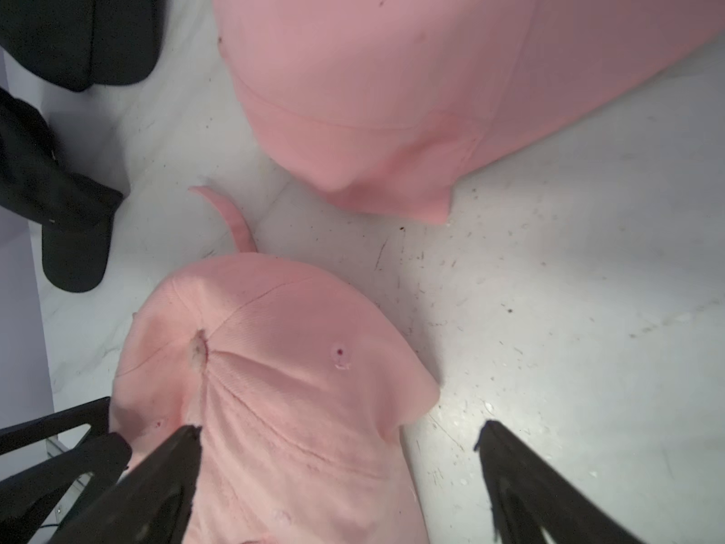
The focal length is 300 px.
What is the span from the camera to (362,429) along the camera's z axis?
13.0 centimetres

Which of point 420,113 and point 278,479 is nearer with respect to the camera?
point 278,479

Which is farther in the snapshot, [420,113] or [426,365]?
[426,365]

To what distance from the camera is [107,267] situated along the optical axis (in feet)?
1.17

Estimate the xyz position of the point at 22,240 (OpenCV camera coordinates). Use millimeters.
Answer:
(-583, -49, 469)

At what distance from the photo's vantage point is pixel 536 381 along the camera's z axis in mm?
169

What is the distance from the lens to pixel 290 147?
0.16m

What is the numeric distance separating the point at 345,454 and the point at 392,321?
0.09m

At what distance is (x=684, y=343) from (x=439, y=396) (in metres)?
0.11

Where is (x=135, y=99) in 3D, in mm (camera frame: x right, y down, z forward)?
(-237, -168, 294)

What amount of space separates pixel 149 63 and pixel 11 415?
2.039ft

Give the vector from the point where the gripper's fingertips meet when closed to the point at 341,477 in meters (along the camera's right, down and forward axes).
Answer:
(-0.001, 0.028, 0.029)

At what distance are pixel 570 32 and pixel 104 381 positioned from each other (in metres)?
0.57

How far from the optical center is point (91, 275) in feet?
1.18

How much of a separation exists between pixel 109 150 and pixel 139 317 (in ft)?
0.96

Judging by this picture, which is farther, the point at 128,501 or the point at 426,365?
the point at 426,365

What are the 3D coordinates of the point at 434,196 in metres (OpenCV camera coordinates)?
(0.040, -0.040, 0.176)

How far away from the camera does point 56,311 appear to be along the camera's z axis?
0.45m

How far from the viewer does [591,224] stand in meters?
0.15

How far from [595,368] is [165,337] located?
0.706 feet

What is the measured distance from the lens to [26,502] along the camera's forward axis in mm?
119

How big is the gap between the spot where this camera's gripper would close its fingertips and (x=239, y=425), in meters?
0.05

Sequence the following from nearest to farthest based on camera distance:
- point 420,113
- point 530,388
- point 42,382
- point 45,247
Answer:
point 420,113
point 530,388
point 45,247
point 42,382

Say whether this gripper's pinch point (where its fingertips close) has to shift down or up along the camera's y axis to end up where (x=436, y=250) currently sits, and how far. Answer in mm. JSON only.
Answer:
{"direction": "up", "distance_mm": 61}

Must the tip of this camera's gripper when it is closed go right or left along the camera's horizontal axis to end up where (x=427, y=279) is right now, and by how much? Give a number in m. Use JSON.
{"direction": "right", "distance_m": 0.046}

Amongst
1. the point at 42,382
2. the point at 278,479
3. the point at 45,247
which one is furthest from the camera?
the point at 42,382

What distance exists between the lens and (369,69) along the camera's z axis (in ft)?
0.42
